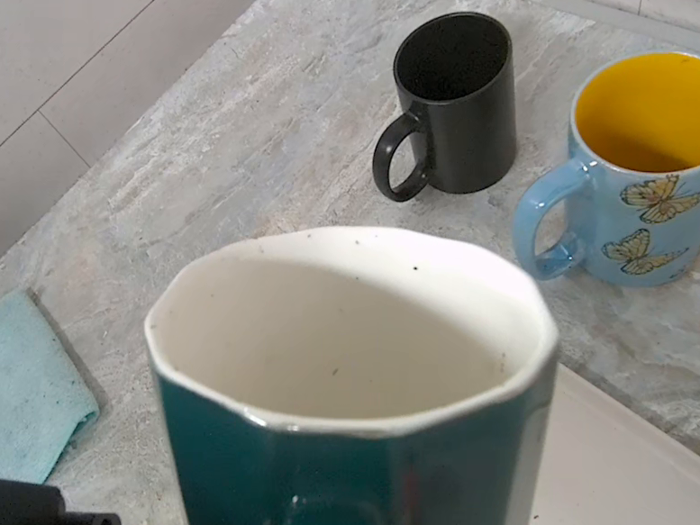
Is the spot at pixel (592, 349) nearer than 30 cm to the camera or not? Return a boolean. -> false
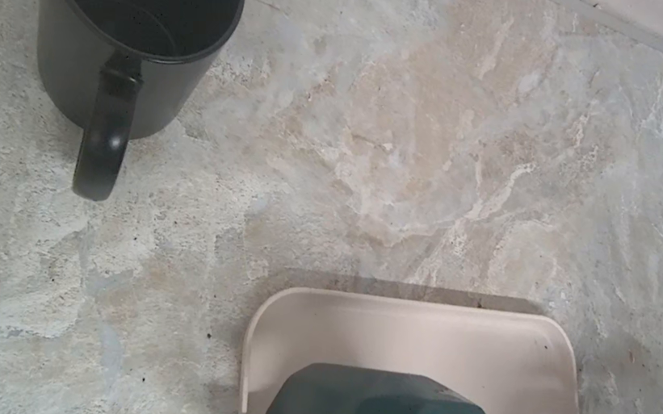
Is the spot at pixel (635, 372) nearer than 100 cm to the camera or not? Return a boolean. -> true
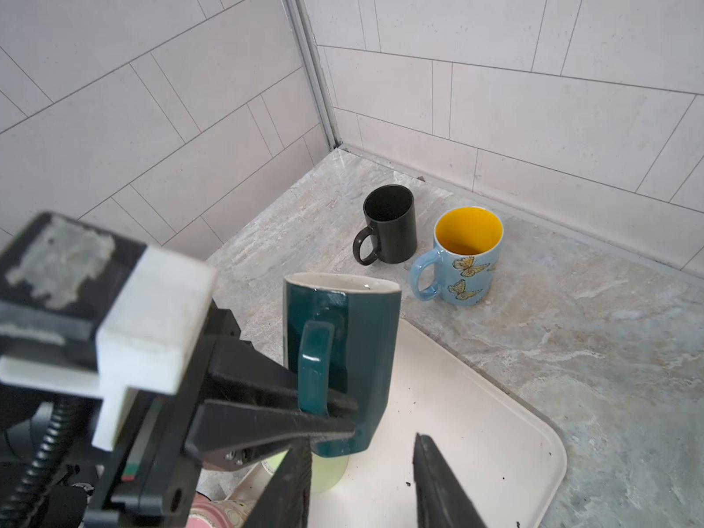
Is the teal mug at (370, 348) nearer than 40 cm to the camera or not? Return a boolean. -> true
